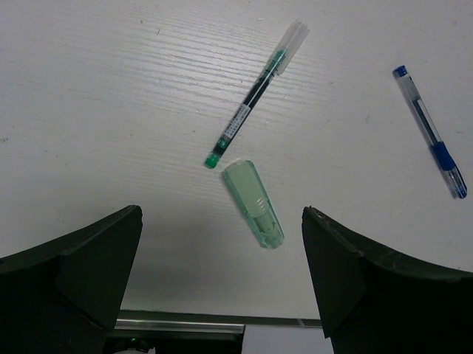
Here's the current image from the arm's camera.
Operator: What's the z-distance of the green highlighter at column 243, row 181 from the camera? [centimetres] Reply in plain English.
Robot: From the lens, the green highlighter at column 243, row 181 is about 24.3 centimeters away.
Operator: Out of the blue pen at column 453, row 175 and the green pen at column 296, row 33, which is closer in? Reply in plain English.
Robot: Of the blue pen at column 453, row 175 and the green pen at column 296, row 33, the shallower in depth is the green pen.
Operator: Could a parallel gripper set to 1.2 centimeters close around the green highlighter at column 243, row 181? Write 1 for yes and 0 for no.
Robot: 0
